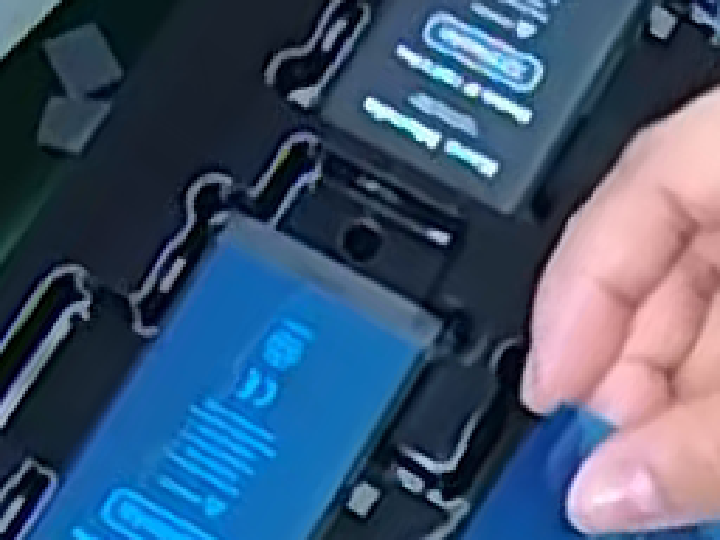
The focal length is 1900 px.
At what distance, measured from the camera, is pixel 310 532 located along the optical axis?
32.3cm

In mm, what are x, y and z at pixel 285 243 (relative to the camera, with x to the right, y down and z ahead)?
(-14, -5, 344)

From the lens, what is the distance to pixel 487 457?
327 millimetres

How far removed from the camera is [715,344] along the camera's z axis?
0.31m

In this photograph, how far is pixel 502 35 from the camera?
361 millimetres

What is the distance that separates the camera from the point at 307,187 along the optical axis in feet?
1.15

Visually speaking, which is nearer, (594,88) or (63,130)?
(594,88)

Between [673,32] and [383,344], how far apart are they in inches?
3.40

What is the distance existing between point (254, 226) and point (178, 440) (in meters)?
0.04

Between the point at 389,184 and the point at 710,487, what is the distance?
3.62 inches

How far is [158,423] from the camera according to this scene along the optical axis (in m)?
0.33

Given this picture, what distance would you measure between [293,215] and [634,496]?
90 millimetres

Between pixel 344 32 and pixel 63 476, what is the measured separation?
0.326 feet

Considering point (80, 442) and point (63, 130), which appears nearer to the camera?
point (80, 442)

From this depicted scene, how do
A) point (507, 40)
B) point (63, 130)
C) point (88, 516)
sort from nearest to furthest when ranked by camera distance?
point (88, 516), point (507, 40), point (63, 130)

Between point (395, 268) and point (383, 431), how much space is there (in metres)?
0.03

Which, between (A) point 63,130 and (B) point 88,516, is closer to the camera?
(B) point 88,516

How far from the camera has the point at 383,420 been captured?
0.33 meters

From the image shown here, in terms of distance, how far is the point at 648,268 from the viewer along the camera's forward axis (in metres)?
0.29

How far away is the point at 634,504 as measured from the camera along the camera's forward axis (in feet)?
0.96

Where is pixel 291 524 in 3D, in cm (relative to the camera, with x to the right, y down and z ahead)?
(-1.2, 4.4, 32.3)

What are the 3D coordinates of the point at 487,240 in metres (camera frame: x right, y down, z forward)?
(0.023, -0.005, 0.343)

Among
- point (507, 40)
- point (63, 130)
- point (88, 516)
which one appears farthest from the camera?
point (63, 130)
